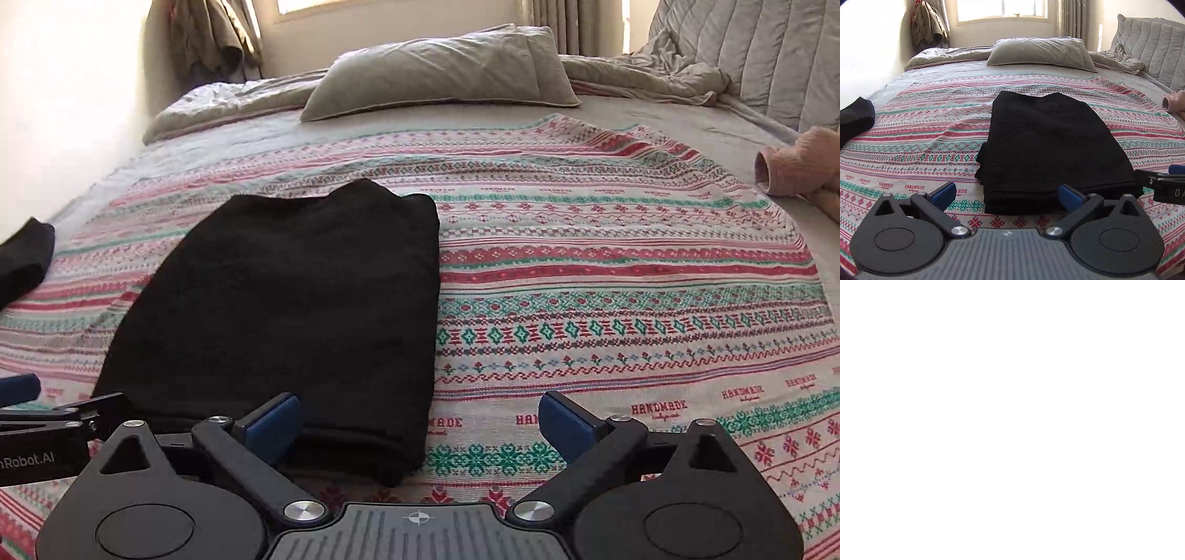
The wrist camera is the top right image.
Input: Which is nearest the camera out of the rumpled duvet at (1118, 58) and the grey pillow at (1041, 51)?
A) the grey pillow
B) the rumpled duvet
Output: A
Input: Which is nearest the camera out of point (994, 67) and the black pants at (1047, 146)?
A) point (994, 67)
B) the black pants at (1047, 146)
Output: B
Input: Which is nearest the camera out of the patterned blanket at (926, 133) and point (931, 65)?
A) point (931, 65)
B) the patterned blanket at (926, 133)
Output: B
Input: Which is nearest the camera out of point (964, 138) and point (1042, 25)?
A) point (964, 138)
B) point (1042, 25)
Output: A
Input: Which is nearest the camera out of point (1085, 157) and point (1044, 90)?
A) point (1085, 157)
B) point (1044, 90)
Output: A
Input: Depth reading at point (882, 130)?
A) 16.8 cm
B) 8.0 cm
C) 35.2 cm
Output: C
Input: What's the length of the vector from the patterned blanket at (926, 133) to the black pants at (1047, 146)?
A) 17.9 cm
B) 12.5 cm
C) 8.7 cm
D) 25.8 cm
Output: D
